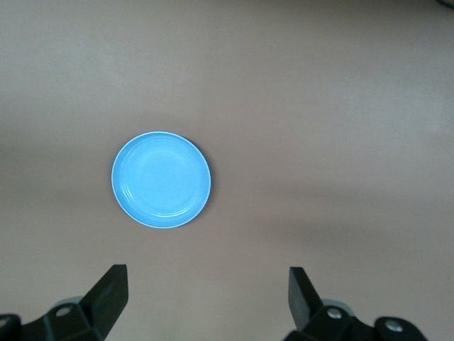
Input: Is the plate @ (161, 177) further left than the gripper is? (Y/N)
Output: Y
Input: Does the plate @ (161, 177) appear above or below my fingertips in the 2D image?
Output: above
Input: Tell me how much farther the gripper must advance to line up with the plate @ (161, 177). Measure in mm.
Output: 400
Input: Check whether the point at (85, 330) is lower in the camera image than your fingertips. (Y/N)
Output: Y
